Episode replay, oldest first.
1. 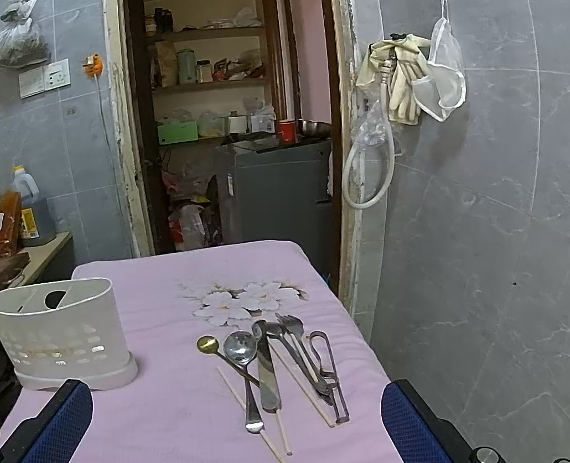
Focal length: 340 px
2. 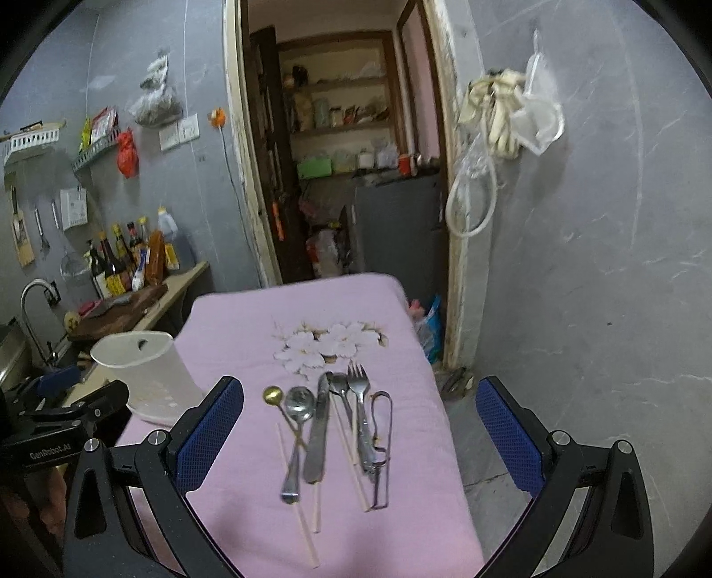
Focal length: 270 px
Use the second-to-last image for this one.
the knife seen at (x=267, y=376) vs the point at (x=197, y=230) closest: knife seen at (x=267, y=376)
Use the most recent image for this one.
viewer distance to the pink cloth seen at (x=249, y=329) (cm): 50.3
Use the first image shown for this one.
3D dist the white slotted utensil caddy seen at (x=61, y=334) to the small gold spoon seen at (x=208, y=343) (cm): 19.2
